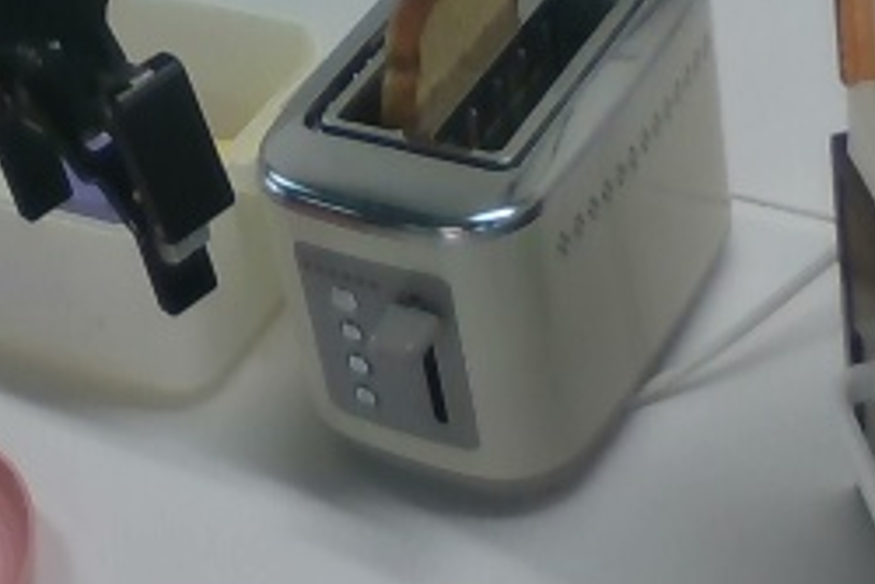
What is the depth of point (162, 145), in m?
0.673
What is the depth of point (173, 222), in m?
0.680
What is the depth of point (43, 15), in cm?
67.3
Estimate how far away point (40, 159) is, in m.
0.791
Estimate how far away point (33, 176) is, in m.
0.792
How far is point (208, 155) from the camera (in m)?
0.682
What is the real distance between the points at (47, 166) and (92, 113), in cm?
10.5
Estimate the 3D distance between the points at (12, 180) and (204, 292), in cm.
10.1
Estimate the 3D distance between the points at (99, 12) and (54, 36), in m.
0.018
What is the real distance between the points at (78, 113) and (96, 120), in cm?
0.8
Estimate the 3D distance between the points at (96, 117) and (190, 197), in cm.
4.1
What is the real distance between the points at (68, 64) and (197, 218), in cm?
6.5
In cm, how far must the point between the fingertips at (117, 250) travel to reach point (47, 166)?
4.7
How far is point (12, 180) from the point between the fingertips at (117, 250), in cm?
4.9
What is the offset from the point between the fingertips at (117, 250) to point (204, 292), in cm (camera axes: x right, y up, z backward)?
3.1, -1.0, 4.6
